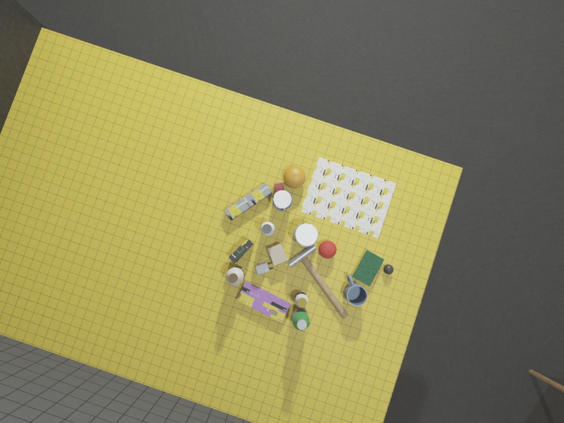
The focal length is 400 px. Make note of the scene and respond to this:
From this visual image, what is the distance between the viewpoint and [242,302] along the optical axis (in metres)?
1.41

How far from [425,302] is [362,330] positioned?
1039mm

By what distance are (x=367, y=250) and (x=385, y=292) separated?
0.547 feet

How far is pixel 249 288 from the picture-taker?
141.2 centimetres

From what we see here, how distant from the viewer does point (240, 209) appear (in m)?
1.42

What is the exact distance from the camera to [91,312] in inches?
56.43

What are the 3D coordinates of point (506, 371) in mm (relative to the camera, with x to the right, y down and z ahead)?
(1277, 912, 2293)

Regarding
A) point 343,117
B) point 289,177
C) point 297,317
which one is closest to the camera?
point 297,317

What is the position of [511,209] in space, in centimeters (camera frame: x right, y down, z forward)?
(133.8, -1.0, 235.1)

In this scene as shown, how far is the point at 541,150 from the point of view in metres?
2.37

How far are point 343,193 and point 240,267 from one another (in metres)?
0.46

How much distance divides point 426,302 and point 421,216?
1046mm

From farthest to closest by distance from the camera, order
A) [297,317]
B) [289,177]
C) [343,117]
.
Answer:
[343,117] → [289,177] → [297,317]

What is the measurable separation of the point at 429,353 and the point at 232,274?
1543mm

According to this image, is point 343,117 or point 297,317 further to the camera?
point 343,117

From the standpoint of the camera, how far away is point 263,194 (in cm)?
142.2

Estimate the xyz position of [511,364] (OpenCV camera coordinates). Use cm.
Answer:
(130.7, 87.3, 229.6)

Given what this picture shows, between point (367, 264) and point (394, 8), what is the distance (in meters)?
1.77

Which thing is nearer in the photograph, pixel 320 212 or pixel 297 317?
pixel 297 317

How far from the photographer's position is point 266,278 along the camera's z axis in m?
1.44

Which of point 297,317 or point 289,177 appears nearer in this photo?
point 297,317

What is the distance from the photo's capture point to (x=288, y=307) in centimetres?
140.8

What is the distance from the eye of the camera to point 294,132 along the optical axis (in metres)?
1.48
